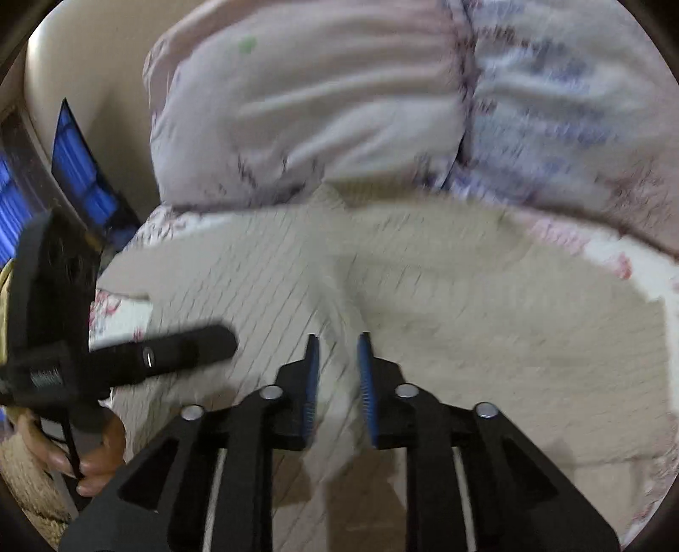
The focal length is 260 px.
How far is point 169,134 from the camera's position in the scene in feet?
0.895

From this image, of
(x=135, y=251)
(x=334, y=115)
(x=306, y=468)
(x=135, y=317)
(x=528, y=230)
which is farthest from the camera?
(x=135, y=251)

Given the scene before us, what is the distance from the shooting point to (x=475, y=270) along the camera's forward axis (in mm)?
180

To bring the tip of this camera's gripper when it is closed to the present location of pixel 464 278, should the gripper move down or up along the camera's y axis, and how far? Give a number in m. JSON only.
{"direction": "up", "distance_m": 0.035}

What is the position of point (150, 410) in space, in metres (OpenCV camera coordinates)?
(-0.165, 0.116, 0.161)

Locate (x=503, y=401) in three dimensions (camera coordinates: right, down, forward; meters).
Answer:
(0.093, 0.071, 0.115)

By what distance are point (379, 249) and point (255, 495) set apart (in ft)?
0.652

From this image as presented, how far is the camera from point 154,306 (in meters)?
0.258

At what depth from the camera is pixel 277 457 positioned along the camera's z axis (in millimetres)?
128

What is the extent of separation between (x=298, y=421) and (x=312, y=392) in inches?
0.63

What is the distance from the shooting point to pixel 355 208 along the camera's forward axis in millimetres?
257

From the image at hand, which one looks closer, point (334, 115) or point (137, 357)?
point (137, 357)

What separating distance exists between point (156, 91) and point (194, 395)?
43.8 cm

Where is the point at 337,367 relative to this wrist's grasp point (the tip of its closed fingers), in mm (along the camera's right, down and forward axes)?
(-2, 21, 31)

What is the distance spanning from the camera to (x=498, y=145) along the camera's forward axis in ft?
0.625

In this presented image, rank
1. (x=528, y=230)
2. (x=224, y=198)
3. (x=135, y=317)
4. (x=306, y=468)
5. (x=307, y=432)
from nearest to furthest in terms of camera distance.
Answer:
(x=307, y=432) → (x=306, y=468) → (x=528, y=230) → (x=135, y=317) → (x=224, y=198)

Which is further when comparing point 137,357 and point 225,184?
point 225,184

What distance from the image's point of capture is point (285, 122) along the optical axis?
0.225m

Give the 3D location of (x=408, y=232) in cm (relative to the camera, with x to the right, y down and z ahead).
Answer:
(6.1, -4.0, 22.4)

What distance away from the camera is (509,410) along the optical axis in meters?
0.110

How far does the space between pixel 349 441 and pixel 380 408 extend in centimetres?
7.1

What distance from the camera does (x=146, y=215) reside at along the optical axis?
74.1cm

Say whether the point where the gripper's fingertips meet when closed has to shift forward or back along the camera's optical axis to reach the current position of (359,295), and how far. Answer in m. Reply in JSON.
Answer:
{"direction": "forward", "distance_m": 0.064}

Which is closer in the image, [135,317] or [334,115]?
[334,115]

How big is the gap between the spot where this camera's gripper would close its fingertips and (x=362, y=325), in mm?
49

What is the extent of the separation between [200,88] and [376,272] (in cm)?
28.3
